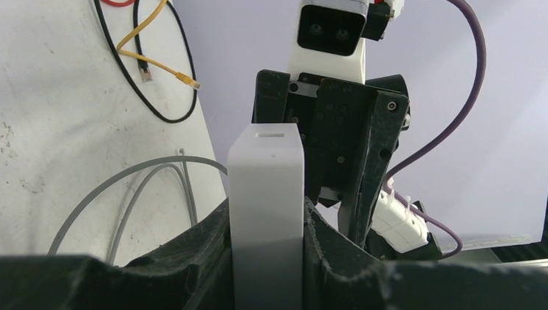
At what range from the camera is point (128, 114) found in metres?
0.485

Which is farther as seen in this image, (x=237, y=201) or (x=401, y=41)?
(x=401, y=41)

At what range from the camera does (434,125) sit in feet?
2.750

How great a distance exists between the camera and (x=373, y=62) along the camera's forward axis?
0.786m

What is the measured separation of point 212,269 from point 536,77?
101.9 centimetres

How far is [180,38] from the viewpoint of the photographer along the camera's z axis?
0.727 meters

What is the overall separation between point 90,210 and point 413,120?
0.758 m

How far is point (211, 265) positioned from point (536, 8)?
99.1 cm

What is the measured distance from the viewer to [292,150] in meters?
0.093

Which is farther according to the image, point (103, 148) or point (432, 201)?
point (432, 201)

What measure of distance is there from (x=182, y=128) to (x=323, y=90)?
49.1cm

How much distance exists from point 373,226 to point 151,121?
0.392 meters

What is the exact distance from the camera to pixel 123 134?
462 millimetres

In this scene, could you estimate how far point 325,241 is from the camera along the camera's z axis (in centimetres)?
8.8

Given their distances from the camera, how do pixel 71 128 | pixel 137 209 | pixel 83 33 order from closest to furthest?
pixel 71 128, pixel 83 33, pixel 137 209

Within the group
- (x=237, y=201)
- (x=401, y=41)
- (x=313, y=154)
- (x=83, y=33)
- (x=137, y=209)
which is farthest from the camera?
(x=401, y=41)

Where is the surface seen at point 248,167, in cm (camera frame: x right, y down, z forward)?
(-0.7, 0.3, 9.0)

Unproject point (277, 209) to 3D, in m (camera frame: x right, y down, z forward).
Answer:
(0.001, 0.016, 0.092)

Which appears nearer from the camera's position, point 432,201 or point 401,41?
point 401,41

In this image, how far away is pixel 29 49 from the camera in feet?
1.084

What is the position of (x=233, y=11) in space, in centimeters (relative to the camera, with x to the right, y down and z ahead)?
(-9.5, -33.5, 75.7)

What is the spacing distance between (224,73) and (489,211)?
0.864 m

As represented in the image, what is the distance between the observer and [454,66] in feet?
2.582
